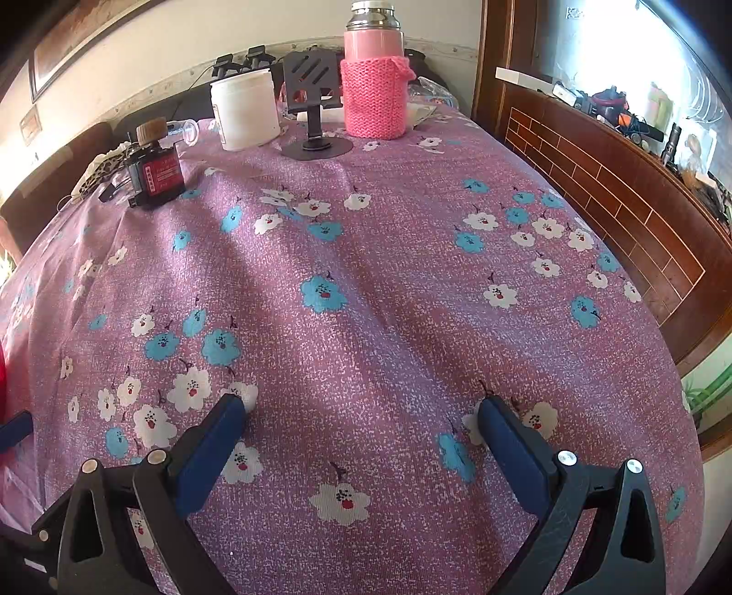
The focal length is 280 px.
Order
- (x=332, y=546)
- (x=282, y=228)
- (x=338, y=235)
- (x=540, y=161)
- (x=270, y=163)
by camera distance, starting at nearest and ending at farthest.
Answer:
(x=332, y=546) < (x=282, y=228) < (x=338, y=235) < (x=270, y=163) < (x=540, y=161)

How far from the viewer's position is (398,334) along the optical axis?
132 mm

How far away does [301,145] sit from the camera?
0.286 meters

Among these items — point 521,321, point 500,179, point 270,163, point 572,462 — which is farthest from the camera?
point 270,163

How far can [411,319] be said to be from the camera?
0.137 metres

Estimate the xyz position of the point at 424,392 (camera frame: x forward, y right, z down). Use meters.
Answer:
(0.109, 0.025, 0.031)

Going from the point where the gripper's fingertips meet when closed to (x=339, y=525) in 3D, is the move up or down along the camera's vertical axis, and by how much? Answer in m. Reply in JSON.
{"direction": "down", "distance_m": 0.042}

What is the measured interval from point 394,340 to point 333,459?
60 millimetres

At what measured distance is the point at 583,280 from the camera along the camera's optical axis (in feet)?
0.478

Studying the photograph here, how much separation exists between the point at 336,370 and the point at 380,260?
0.075m

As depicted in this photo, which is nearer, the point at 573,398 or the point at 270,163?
the point at 573,398

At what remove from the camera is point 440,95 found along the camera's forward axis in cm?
79.9

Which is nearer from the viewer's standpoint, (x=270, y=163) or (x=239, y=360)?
(x=239, y=360)

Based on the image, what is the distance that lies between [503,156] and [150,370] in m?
0.369

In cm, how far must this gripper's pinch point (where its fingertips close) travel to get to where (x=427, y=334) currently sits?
4.1

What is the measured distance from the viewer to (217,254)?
0.558 feet

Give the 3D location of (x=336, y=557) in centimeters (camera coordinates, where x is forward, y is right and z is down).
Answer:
(7.6, -0.9, 8.9)

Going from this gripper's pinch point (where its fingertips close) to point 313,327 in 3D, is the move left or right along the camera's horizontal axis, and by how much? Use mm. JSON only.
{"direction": "left", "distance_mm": 23}

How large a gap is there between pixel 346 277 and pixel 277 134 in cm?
29.6

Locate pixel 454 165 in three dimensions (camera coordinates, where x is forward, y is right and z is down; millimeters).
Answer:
(235, 90, -147)

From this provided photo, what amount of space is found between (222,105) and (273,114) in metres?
0.071

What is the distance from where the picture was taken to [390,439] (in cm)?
10.1

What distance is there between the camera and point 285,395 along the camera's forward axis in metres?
0.115

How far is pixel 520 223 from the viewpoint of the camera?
0.185 metres

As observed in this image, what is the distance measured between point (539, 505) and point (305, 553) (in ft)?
0.272

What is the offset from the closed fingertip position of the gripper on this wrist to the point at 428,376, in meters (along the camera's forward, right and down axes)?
(-0.010, 0.028, -0.010)

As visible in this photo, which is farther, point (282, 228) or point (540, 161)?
point (540, 161)
